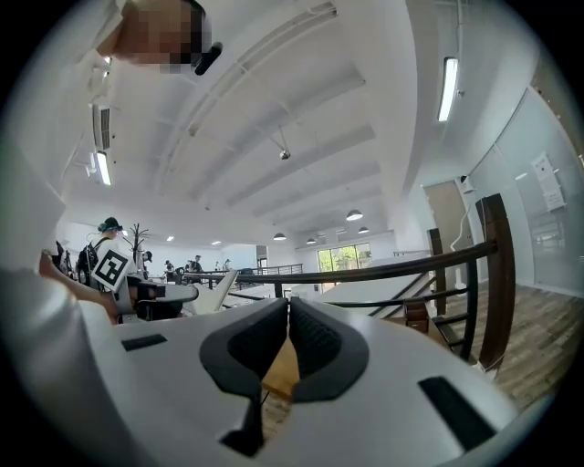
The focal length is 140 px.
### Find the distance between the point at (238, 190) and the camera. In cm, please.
482 cm

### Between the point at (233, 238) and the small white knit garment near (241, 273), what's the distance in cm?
not visible

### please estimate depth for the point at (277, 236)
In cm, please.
590 cm

